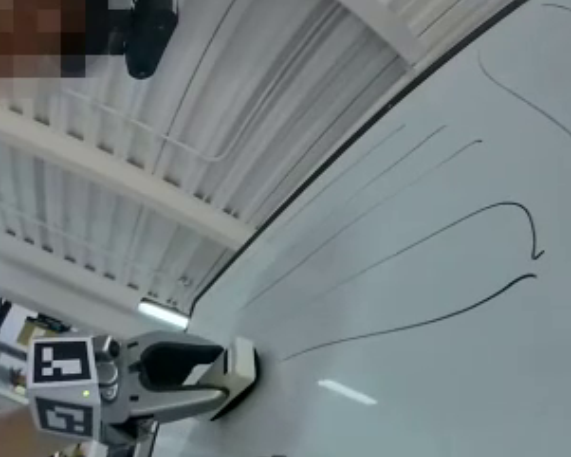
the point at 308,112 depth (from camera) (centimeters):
162.2
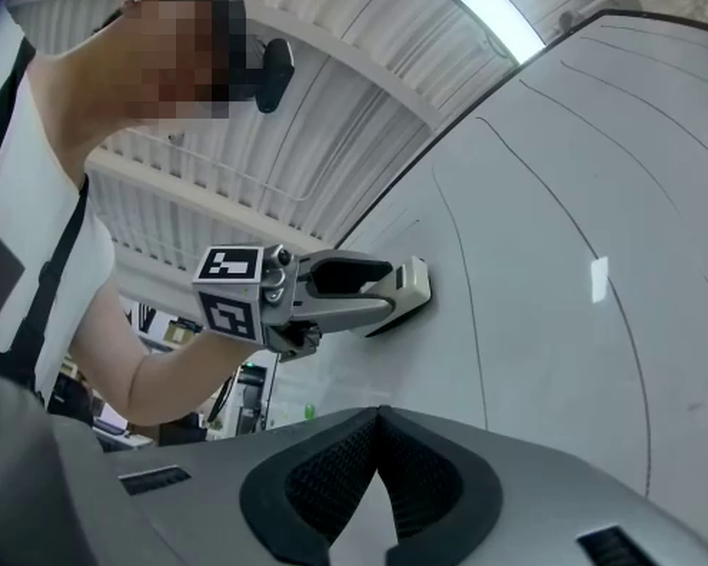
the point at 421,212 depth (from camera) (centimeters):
31.6
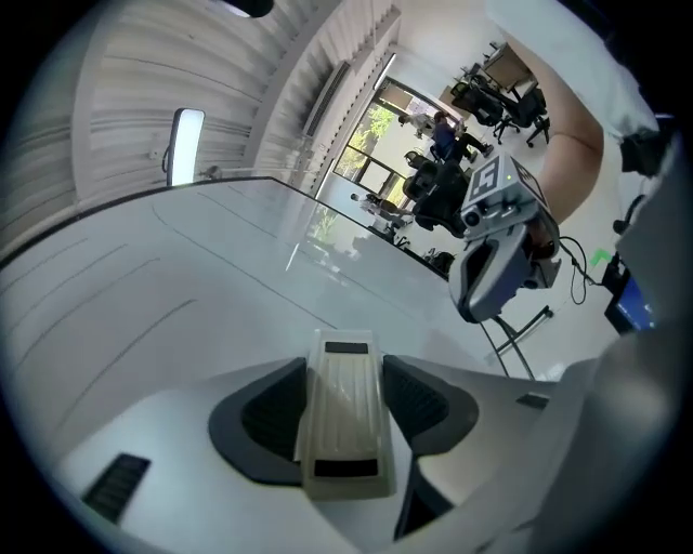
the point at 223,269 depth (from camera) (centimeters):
15.8
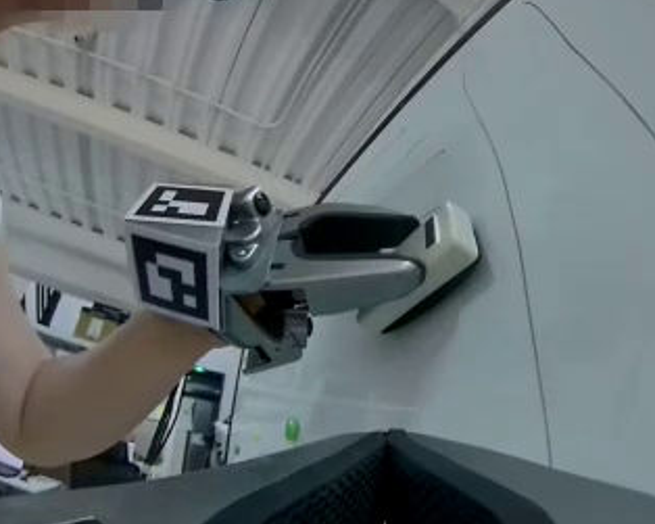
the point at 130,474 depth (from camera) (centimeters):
220.9
